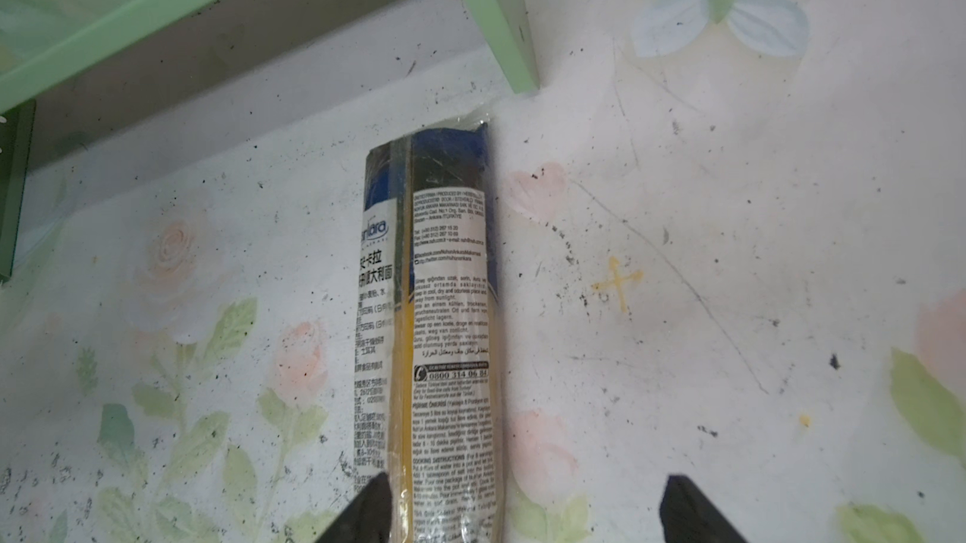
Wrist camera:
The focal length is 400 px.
From the hand's current position, the white label at pixel (453, 454) is to the left.
To be level with the white label at pixel (453, 454), the gripper must still advance 6.0 cm.
